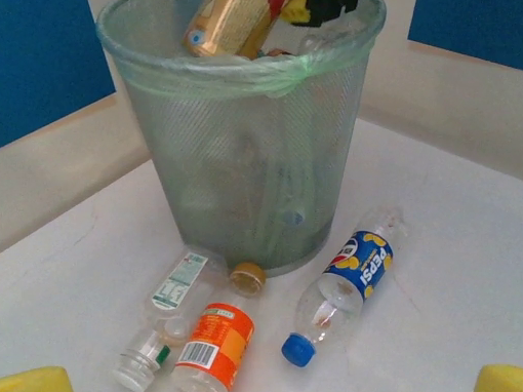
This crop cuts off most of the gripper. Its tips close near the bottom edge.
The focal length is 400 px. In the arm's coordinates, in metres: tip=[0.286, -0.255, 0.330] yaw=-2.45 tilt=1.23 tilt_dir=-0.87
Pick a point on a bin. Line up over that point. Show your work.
Bin: at (245, 165)
Where the gripper would land: below the picture
Gap right in the picture ~ -0.025 m
Gap up in the picture ~ 0.260 m
Picture right, in the arm's axes = (cos(yaw), sin(yaw)) = (cos(-2.45), sin(-2.45)) = (-0.770, -0.638)
Picture up, in the arm's axes = (-sin(yaw), cos(yaw)) = (0.638, -0.770)
Move = gap right * picture right + gap up * picture up = -0.025 * (-0.770, -0.638) + 0.260 * (0.638, -0.770) = (0.185, -0.184) m
Goal = tip + move = (0.286, -0.255) + (0.185, -0.184) = (0.471, -0.439) m
Length of the move = sqrt(0.185**2 + (-0.184)**2) = 0.261 m
Lined up before moving (within 0.02 m)? 0.261 >= 0.02, so no
